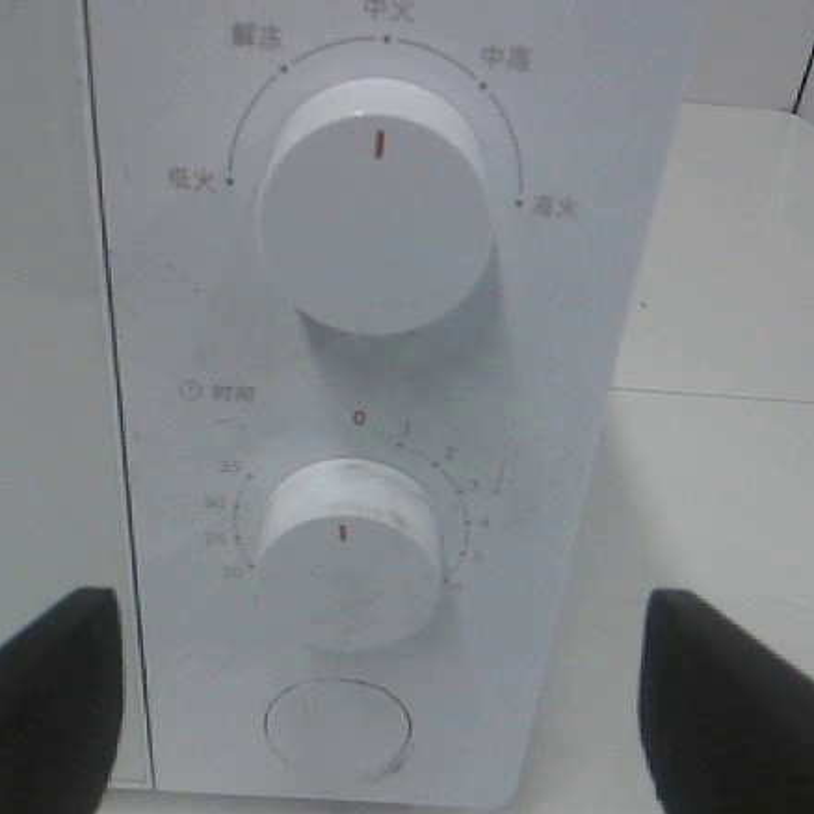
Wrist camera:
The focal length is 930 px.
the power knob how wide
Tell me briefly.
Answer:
Something like 3.5 centimeters.
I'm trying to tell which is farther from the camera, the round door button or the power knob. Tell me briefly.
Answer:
I'd go with the round door button.
